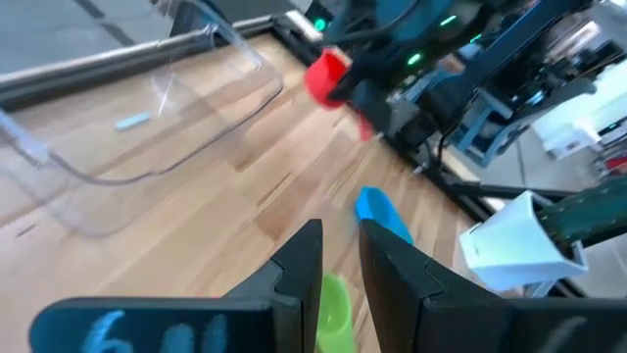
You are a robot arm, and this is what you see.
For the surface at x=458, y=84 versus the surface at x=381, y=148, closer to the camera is the surface at x=458, y=84.
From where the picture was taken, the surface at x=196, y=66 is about 47.6 cm away.
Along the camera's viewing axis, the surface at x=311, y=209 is 44.1 cm out.
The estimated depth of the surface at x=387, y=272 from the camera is 7.6 cm.
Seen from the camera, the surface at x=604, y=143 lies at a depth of 430.3 cm.
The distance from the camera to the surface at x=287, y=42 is 65.0 cm.
